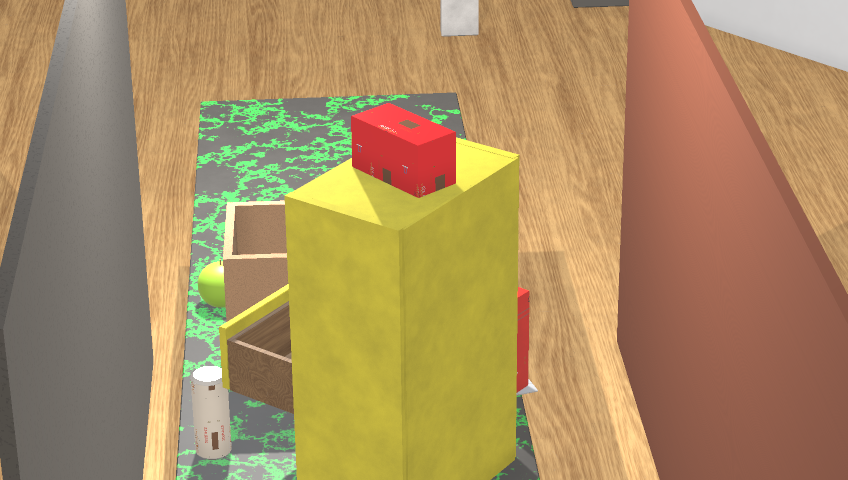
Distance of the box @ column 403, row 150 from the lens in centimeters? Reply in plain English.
Along the camera's viewing axis, the box @ column 403, row 150 is 274 cm out.
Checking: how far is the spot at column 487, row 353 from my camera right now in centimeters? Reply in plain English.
The estimated depth of the spot at column 487, row 353 from the camera is 293 cm.
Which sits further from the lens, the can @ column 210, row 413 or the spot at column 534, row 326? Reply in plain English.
In terms of distance to the camera, between the spot at column 534, row 326 and the can @ column 210, row 413 the larger belongs to the spot at column 534, row 326.
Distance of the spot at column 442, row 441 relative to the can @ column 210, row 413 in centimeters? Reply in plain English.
The estimated distance from the spot at column 442, row 441 to the can @ column 210, row 413 is 37 cm.
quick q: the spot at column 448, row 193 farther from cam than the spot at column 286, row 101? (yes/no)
No.
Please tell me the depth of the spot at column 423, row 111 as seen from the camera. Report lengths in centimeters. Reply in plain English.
From the viewpoint of this photo, the spot at column 423, row 111 is 424 cm away.
